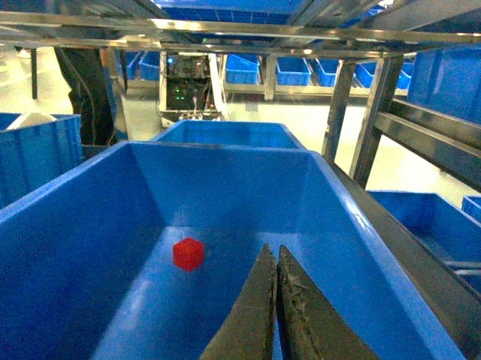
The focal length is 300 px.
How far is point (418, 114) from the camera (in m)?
0.73
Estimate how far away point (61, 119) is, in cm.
85.6
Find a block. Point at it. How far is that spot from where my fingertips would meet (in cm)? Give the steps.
Where the fingertips would meet: pixel (275, 253), depth ≈ 10.1 cm
Block: pixel (187, 253), depth ≈ 46.5 cm
Forward = object depth - fingertip depth = 46.5 - 10.1 = 36.4 cm
Right of the fingertips ≈ -10.3 cm
Down from the fingertips ≈ 8.3 cm
Distance = √(forward² + right² + down²) = √(36.4² + (-10.3)² + 8.3²) = 38.7 cm
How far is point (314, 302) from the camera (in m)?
0.07
